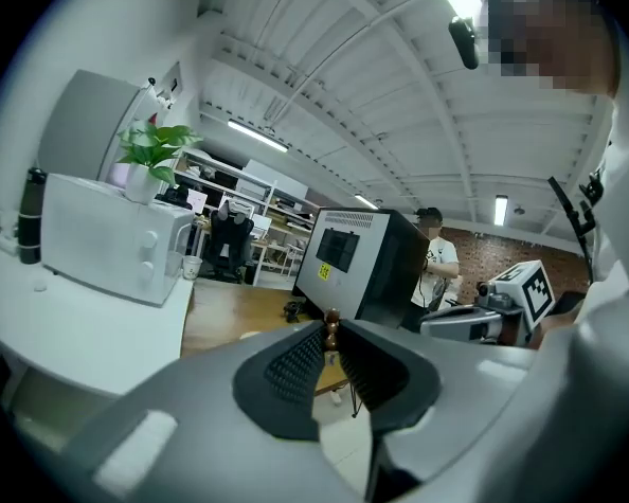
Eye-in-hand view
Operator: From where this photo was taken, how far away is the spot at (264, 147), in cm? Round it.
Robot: The depth of the spot at (264, 147) is 329 cm.
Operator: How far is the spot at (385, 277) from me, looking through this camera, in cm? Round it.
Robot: In this image, the depth of the spot at (385, 277) is roughly 47 cm.
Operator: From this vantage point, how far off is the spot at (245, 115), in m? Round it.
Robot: The distance between the lens and the spot at (245, 115) is 2.43 m.
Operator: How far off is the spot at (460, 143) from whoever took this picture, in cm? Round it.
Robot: The spot at (460, 143) is at a depth of 130 cm.
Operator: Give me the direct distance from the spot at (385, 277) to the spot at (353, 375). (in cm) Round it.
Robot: The spot at (385, 277) and the spot at (353, 375) are 43 cm apart.
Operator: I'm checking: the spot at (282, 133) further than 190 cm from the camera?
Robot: yes
